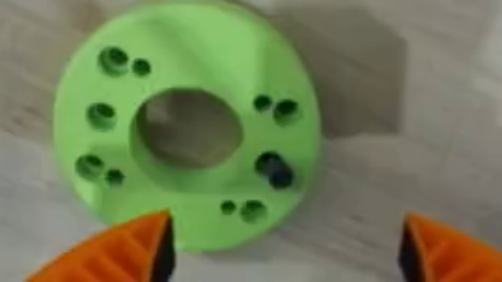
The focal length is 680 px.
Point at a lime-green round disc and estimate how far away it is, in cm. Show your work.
Location: (189, 42)
Opposite edges: (55, 122), (320, 122)
Apparent span = 320 − 55 = 265 px
Actual span ≈ 8.8 cm
Distance = focal length × actual span / apparent span = 680 × 8.8 / 265 = 22.6 cm
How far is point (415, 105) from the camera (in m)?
0.246
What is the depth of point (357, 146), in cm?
25.2
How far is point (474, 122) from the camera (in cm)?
24.9
